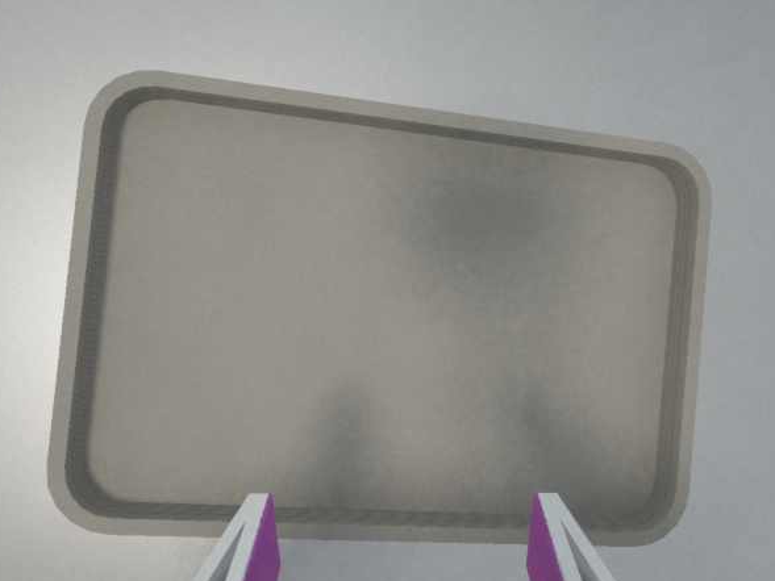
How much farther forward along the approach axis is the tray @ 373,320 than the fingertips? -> 0.085 meters
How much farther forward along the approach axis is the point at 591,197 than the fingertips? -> 0.113 meters
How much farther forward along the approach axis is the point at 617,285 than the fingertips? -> 0.102 meters
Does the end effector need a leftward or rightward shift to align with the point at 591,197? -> right
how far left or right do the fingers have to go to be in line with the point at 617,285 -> right: 0.074 meters
